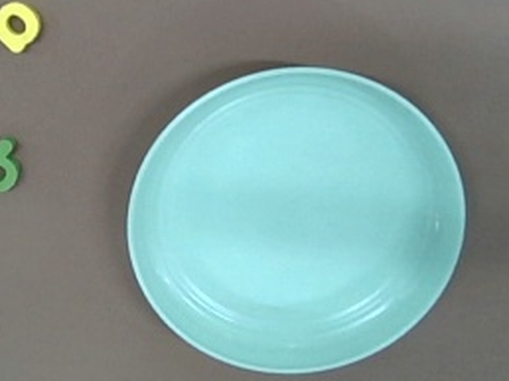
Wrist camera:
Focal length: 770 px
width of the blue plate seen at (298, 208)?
approx. 19.6 cm
